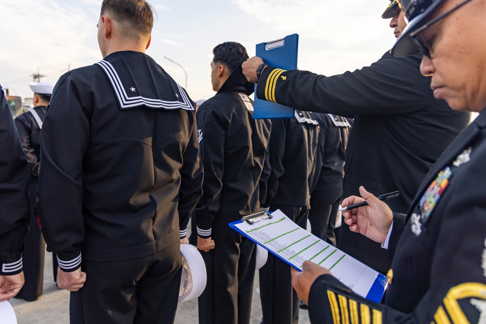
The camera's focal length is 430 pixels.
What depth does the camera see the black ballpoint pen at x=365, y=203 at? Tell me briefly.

The black ballpoint pen at x=365, y=203 sits about 94.8 cm away.

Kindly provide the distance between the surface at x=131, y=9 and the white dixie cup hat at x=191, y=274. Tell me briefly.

The distance is about 74.7 cm.

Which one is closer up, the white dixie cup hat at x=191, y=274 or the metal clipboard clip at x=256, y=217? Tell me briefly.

Should be the metal clipboard clip.

